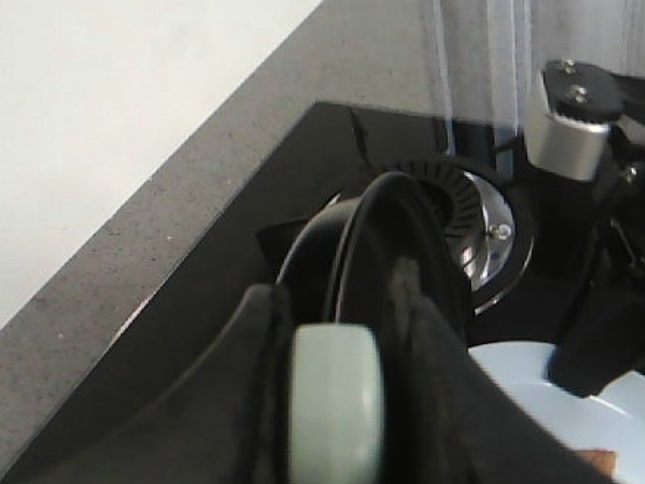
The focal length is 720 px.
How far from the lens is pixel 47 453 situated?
487 mm

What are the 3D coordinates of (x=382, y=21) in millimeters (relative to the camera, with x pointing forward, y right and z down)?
(829, 70, -259)

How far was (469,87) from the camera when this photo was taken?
70.0 cm

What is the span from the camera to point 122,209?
66.3 cm

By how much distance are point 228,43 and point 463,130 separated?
0.27 meters

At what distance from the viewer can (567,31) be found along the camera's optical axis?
738 millimetres

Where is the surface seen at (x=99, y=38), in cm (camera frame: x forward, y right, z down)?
(59.4, -18.5, -16.8)

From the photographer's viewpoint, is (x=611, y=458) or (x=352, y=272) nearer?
(x=352, y=272)

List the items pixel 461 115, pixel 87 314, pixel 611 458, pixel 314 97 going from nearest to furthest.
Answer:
pixel 611 458 < pixel 87 314 < pixel 461 115 < pixel 314 97

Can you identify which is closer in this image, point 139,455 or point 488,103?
point 139,455

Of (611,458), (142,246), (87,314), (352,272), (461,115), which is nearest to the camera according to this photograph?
(352,272)

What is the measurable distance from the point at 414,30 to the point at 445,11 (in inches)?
2.02

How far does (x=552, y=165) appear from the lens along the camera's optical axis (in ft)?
0.88

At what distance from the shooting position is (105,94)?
615mm

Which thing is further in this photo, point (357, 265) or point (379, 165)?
point (379, 165)

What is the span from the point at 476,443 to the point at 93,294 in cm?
55.0

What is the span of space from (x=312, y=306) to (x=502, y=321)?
36.8 cm

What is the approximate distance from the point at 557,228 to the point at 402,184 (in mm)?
357

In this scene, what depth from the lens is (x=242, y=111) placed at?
2.446 feet

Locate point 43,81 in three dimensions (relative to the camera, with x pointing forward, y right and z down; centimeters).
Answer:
(55.7, -21.5, -12.4)

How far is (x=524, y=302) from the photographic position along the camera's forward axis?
0.49 metres

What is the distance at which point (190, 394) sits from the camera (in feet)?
0.28

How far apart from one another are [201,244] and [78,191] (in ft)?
0.38
